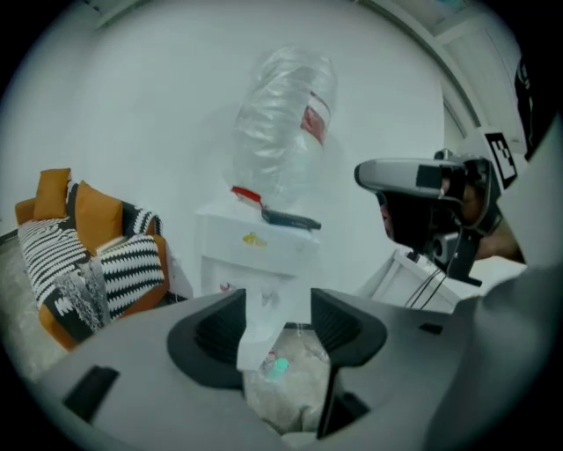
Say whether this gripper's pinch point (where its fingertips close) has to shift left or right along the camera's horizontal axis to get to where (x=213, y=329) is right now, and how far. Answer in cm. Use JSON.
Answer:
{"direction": "left", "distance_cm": 5.1}

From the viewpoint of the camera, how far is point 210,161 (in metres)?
0.51

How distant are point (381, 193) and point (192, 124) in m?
0.74

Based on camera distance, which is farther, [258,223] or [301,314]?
[301,314]

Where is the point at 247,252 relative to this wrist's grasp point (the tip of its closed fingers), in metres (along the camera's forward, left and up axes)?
(0.175, 0.084, -0.007)

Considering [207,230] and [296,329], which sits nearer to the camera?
[207,230]

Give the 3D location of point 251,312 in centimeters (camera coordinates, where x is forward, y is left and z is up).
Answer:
(38.3, 10.1, -28.5)

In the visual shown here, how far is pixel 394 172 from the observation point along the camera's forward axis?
0.09 metres

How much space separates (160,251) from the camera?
548 millimetres

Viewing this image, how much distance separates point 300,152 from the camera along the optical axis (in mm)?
287

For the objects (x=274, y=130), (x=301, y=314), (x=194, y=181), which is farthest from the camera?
(x=301, y=314)

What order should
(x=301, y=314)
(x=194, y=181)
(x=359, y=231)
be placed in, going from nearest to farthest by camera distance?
1. (x=194, y=181)
2. (x=359, y=231)
3. (x=301, y=314)

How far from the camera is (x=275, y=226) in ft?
0.94

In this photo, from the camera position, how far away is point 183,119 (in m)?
0.43

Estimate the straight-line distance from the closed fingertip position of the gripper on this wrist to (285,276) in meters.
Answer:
0.25

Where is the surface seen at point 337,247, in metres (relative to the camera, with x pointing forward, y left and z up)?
(0.673, -0.296, -0.117)

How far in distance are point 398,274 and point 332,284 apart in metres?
0.48

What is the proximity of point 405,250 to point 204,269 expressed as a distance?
1.17 metres

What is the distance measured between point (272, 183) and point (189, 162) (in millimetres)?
481

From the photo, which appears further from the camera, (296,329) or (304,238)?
(296,329)

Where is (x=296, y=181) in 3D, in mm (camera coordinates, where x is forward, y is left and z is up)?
(322, -35, 109)

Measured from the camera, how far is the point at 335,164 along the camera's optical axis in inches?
21.71

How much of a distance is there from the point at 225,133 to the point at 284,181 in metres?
0.42

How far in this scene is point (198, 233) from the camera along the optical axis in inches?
10.54

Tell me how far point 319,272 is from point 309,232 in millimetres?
480

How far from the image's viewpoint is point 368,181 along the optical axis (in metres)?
0.10

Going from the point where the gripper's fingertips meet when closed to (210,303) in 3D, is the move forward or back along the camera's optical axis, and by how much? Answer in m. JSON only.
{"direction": "back", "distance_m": 0.031}
